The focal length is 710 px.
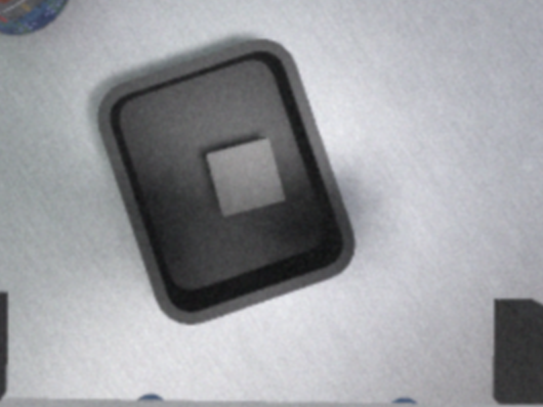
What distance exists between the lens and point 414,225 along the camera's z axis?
43.0cm

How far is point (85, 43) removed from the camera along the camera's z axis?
397 millimetres

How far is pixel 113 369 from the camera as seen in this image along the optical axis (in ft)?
1.373

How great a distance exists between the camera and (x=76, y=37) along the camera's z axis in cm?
39.6

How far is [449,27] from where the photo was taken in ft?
1.378

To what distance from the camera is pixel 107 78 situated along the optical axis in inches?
15.77

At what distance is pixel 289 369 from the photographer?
1.410ft

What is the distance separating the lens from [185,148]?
16.02 inches

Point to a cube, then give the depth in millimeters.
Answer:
[244,176], 378 millimeters

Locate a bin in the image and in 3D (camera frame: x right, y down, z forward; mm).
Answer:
[183, 189], at (-51, -8, 409)
